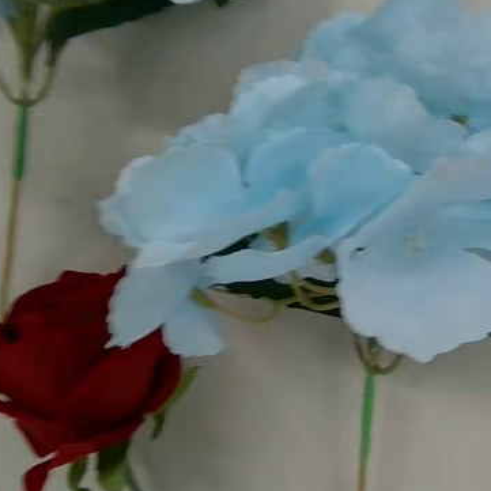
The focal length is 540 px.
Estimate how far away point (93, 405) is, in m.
0.18
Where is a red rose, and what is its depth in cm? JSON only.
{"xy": [53, 361], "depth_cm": 18.0}
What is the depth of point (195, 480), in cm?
25.0
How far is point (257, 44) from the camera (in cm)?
21.4
